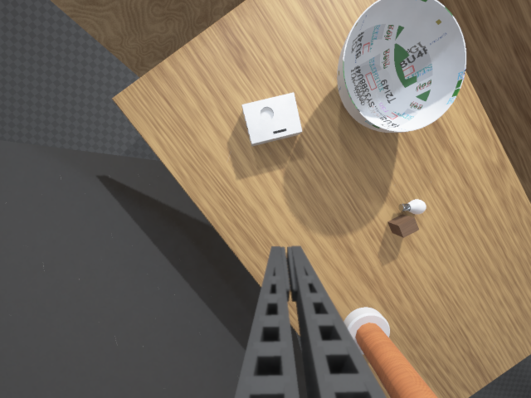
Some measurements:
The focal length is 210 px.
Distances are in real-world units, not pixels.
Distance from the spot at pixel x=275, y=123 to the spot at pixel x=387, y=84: 0.215 m
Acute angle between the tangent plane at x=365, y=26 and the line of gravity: 25°
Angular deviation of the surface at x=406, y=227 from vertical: 89°
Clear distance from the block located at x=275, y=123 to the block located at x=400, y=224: 0.238 m
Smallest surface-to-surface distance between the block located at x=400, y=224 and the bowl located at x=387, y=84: 0.156 m
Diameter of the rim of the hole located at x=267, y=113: 0.022 m
